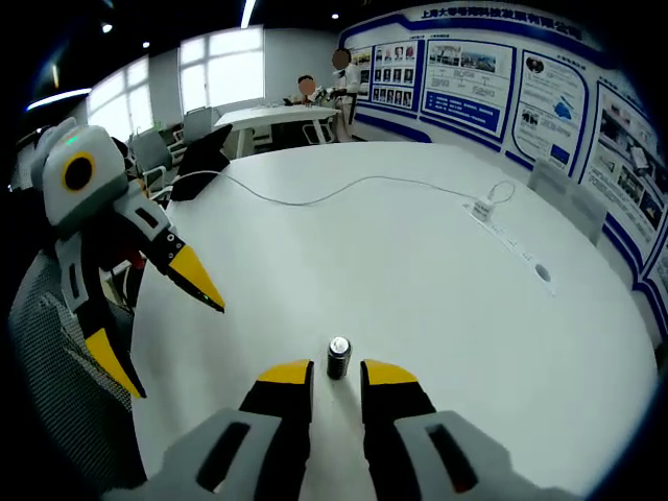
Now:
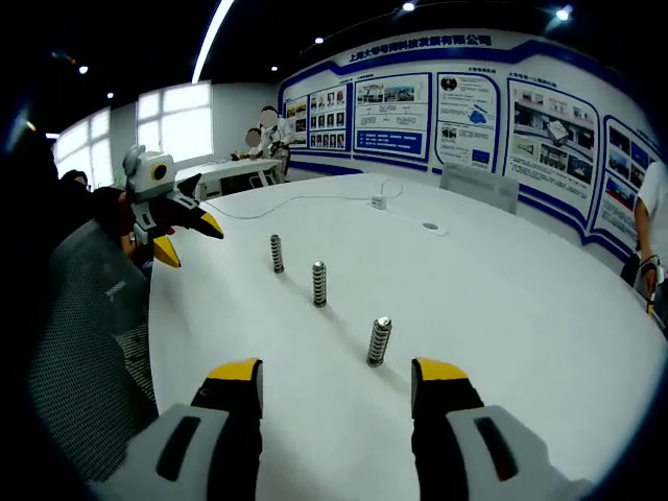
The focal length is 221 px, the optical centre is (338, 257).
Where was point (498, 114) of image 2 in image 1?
[584, 115]
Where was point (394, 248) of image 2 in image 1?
[513, 328]
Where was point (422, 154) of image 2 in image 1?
[497, 133]
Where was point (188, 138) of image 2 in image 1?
[238, 80]
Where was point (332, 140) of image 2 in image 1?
[397, 96]
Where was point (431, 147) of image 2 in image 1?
[508, 128]
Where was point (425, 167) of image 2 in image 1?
[498, 147]
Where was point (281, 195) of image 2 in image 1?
[343, 169]
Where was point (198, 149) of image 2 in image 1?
[248, 92]
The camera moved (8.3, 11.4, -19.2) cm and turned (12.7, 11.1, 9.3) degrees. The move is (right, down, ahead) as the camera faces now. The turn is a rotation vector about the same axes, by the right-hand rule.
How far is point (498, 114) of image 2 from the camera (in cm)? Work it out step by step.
Match in image 1: (584, 115)
Lens distortion: too large to triangulate
Depth ≈ 126.6 cm
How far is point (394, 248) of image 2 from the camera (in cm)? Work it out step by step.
Match in image 1: (513, 328)
Lens distortion: too large to triangulate
Depth ≈ 40.5 cm
